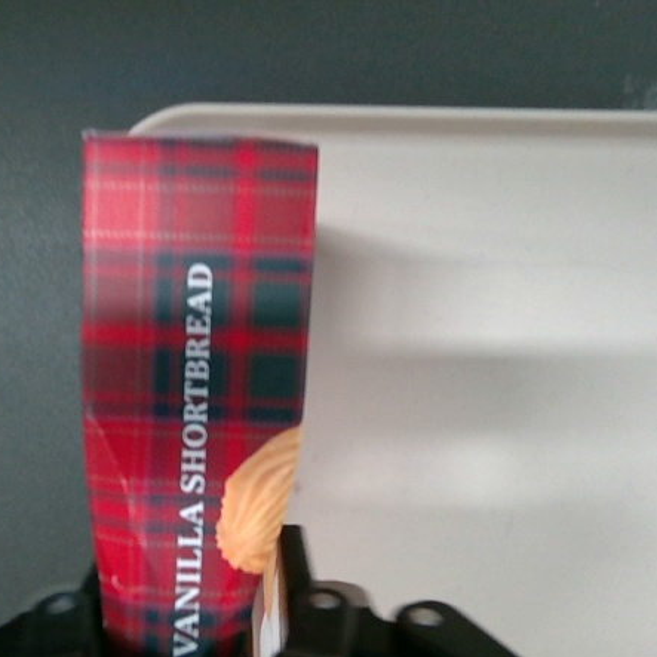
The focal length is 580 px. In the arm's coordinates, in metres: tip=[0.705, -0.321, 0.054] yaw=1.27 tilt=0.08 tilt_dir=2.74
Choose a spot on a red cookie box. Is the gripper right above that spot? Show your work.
Red cookie box: pixel (197, 372)
Where the gripper would land: (201, 547)
Error right in the picture ≈ 0.004 m
Error up in the picture ≈ 0.056 m
Picture right, in the arm's axes = (cos(yaw), sin(yaw)) = (cos(1.27), sin(1.27)) = (0.296, 0.955)
Picture up, in the arm's axes = (-sin(yaw), cos(yaw)) = (-0.955, 0.296)
Move = error right × picture right + error up × picture up = 0.004 × (0.296, 0.955) + 0.056 × (-0.955, 0.296) = (-0.052, 0.020) m
New position = tip + move = (0.705, -0.321) + (-0.052, 0.020) = (0.653, -0.301) m
Distance to move = √((-0.052)² + 0.020²) = 0.056 m
Lined up (within 0.02 m)? 0.056 ≥ 0.02, so no
